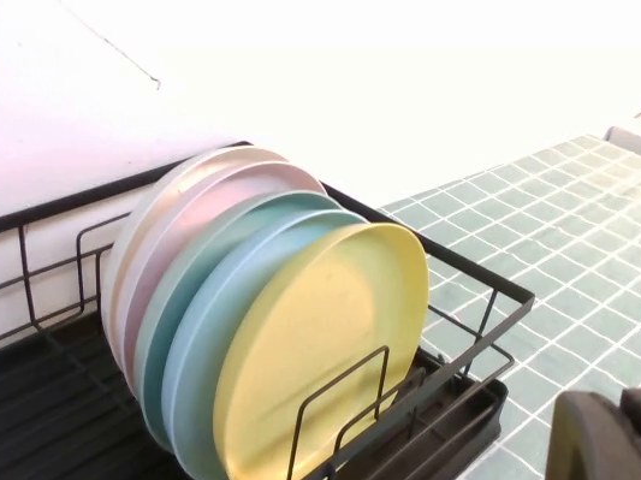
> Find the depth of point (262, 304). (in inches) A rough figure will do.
15 in
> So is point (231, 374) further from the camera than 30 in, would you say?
Nope
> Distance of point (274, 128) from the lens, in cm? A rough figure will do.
70 cm
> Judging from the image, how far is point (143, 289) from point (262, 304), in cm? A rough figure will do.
8 cm
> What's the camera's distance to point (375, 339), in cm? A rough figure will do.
50 cm
